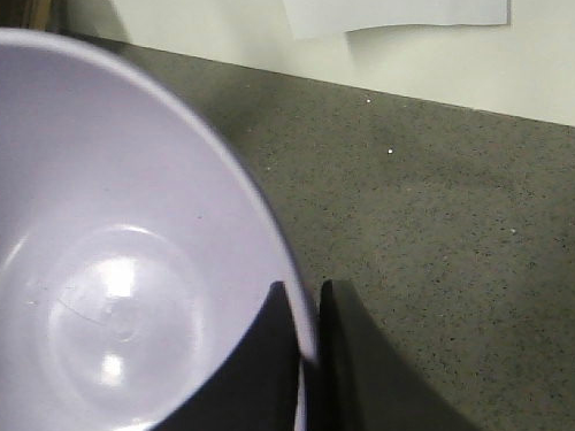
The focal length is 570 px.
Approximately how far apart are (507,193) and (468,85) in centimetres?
13.0

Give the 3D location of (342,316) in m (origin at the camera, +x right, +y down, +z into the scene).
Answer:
(0.010, 0.018, 0.098)

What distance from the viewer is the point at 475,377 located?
410 mm

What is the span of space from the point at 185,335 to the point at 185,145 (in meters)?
0.053

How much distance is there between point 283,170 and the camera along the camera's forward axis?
0.608 meters

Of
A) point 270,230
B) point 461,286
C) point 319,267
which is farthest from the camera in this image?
point 319,267

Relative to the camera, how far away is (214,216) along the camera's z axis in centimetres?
14.2

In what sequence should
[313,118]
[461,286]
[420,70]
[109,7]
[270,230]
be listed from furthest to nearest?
[109,7]
[313,118]
[420,70]
[461,286]
[270,230]

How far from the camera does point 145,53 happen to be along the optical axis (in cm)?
86.8

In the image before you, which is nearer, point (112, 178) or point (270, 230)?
point (270, 230)

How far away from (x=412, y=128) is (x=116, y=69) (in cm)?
51.1

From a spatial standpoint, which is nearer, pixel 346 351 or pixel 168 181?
pixel 346 351

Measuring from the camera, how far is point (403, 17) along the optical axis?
522 millimetres

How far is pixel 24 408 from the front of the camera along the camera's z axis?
15.7cm

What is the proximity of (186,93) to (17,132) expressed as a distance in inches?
25.29

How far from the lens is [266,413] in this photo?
0.234 ft

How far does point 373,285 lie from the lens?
48.3cm

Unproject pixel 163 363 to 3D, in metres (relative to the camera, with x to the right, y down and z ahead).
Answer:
(-0.033, 0.040, 0.156)

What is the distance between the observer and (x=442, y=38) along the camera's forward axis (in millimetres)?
538

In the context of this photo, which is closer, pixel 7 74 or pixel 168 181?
pixel 7 74

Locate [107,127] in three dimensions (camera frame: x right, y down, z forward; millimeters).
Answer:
(-43, -21, 137)

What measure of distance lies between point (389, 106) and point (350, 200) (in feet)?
0.460

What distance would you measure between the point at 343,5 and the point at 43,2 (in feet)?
1.827
